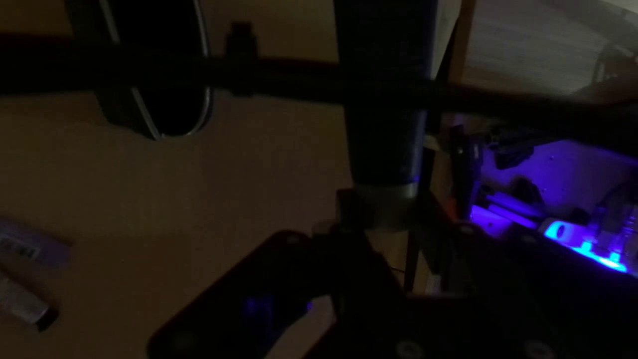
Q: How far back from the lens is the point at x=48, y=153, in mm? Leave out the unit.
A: 281
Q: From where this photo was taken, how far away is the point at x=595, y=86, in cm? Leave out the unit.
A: 46.1
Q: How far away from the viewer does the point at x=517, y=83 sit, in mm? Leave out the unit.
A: 402
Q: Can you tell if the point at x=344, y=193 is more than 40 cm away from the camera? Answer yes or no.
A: No
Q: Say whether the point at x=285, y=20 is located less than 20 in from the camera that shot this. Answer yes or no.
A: Yes
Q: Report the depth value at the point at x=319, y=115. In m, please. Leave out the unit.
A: 0.372
